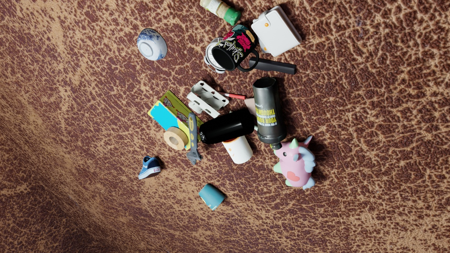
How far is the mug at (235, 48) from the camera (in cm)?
87.9
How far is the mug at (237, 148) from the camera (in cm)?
117.0
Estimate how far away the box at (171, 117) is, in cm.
124.4
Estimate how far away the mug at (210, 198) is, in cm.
149.9
